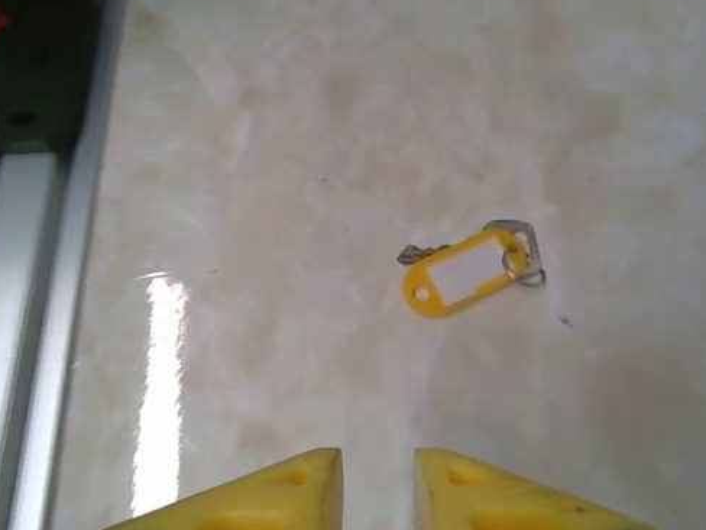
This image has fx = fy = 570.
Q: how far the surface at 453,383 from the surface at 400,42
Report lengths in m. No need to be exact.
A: Around 0.15 meters.
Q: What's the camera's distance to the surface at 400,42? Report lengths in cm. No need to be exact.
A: Around 26 centimeters.
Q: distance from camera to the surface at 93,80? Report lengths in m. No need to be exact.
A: Around 0.25 meters.
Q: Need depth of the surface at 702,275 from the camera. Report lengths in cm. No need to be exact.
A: Around 21 centimeters.
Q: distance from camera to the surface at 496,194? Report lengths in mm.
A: Around 224 millimeters.
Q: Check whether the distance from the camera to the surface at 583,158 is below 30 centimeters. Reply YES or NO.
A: YES.
